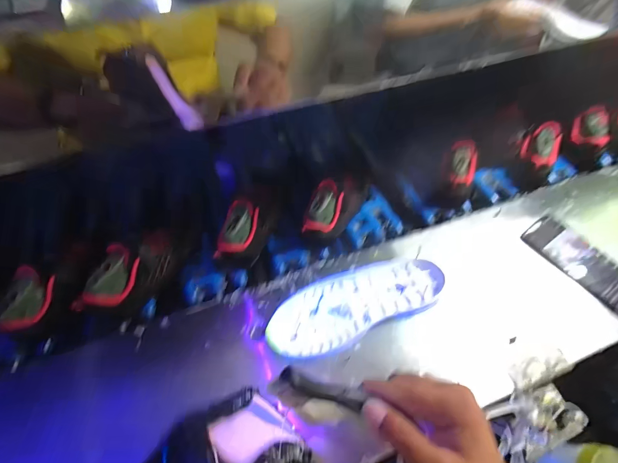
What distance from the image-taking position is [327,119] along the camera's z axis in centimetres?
68.0

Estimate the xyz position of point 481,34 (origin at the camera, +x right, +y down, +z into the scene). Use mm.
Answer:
(358, -407, 667)

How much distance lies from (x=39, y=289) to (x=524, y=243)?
702 millimetres

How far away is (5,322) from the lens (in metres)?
0.400

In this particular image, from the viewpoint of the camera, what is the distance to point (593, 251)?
474 millimetres

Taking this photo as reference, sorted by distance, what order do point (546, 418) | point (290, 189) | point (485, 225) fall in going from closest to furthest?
point (546, 418) → point (485, 225) → point (290, 189)

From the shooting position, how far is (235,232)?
1.551 ft

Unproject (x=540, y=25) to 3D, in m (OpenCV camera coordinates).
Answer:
(0.439, -0.390, 0.610)

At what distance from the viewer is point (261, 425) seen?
23.6cm

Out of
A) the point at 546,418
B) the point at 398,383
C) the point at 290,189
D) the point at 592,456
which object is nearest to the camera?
the point at 398,383

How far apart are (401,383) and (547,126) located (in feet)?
1.858

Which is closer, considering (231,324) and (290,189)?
(231,324)

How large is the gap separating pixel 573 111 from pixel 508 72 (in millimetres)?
153

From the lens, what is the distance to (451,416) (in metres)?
0.234

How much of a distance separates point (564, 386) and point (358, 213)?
55.4 cm

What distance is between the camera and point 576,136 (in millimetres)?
614

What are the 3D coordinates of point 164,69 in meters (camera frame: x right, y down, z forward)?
(-0.206, -0.231, 0.459)

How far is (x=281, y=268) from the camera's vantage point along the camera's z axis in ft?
1.710

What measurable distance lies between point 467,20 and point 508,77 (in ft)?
0.486

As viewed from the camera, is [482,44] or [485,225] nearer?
[485,225]

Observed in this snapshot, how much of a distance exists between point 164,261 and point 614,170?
2.609 ft

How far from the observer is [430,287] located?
44.5cm

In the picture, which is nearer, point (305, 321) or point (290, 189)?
point (305, 321)
